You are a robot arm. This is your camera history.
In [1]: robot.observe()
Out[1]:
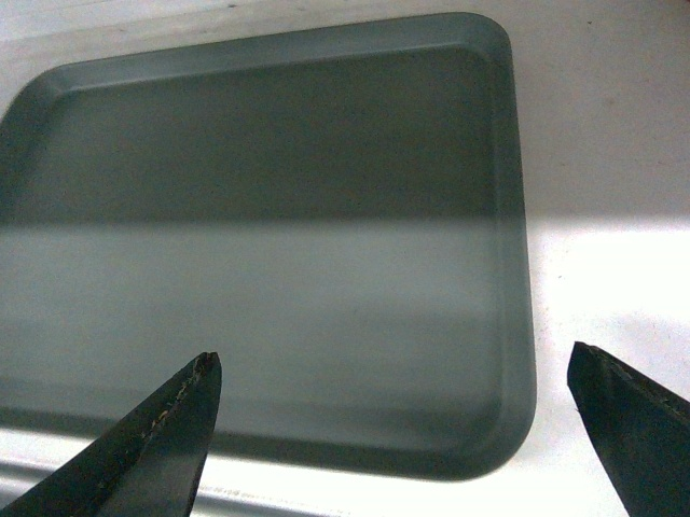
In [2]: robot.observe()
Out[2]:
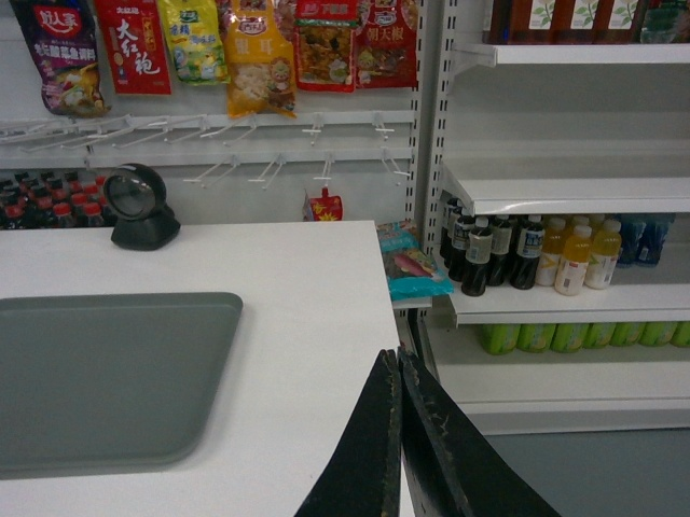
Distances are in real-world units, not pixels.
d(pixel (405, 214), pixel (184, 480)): 100.8 centimetres
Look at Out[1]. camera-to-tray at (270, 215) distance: 22.4 centimetres
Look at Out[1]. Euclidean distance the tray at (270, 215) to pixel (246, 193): 2.4 centimetres
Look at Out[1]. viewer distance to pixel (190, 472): 8.6 centimetres
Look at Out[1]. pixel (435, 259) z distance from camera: 19.1 centimetres
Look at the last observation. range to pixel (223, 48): 98.9 centimetres
